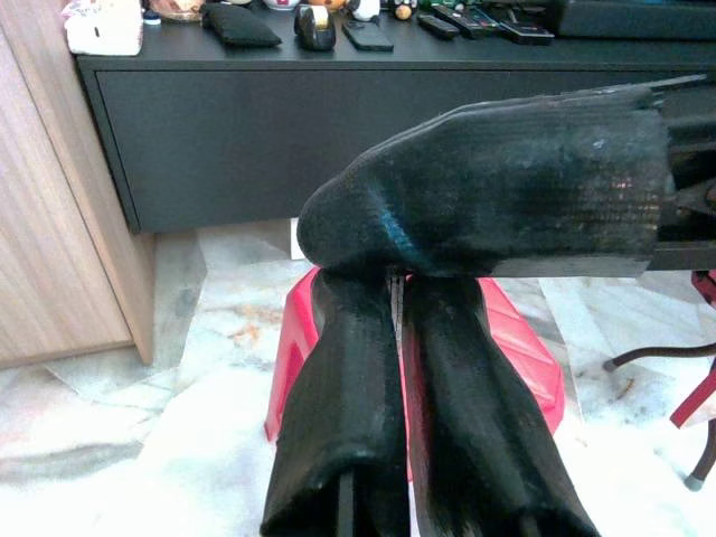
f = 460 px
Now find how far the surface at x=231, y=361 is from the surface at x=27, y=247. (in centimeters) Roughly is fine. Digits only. 45
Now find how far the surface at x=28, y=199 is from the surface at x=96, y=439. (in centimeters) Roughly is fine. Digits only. 47
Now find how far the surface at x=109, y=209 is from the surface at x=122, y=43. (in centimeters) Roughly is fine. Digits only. 27
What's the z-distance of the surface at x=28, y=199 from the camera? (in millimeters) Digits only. 631
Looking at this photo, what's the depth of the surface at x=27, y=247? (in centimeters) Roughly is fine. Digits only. 68
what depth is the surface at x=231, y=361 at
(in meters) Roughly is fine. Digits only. 0.99
